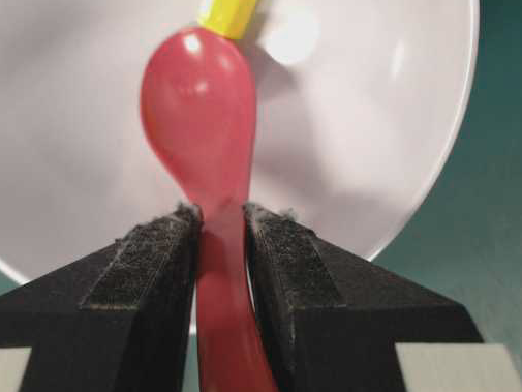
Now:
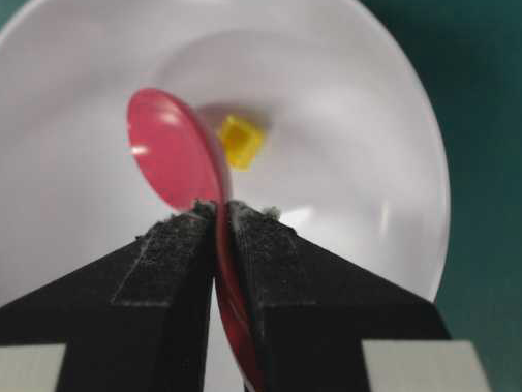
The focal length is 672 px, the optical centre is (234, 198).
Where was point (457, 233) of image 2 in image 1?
[476, 76]
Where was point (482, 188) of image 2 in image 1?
[508, 24]
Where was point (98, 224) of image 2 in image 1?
[69, 73]
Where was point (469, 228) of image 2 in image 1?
[491, 70]
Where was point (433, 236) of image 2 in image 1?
[456, 72]
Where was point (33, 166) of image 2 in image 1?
out of view
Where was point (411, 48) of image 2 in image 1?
out of view
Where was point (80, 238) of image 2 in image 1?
[48, 88]
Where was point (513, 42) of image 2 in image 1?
out of view
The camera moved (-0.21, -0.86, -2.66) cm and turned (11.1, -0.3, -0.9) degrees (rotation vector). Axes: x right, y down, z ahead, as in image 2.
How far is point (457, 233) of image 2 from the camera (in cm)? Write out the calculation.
Same point in image 1: (476, 76)
Lens distortion: small
Corrected for the turn = (476, 76) rotated by (-11.1, 0.3, 0.9) degrees = (477, 211)
Disparity in y = 211 − 233 = -22 px
Pixels from centre = 211 − 198 = 13 px
Depth = (focal length × move down − pixels from centre × move ahead) / disparity = (672 × (-0.86) − 13 × (-2.66)) / (-22) = (-577.92 − (-34.58)) / (-22) = -543.34 / (-22) = 24.7 cm
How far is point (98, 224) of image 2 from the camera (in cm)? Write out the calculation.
Same point in image 1: (69, 73)
Lens distortion: small
Corrected for the turn = (69, 73) rotated by (-11.1, 0.3, 0.9) degrees = (76, 202)
Disparity in x = 76 − 98 = -22 px
Pixels from centre = 76 − 234 = -158 px
Depth = (focal length × move right − pixels from centre × move ahead) / disparity = (672 × (-0.21) − (-158) × (-2.66)) / (-22) = (-141.12 − 420.28) / (-22) = -561.4 / (-22) = 25.5 cm
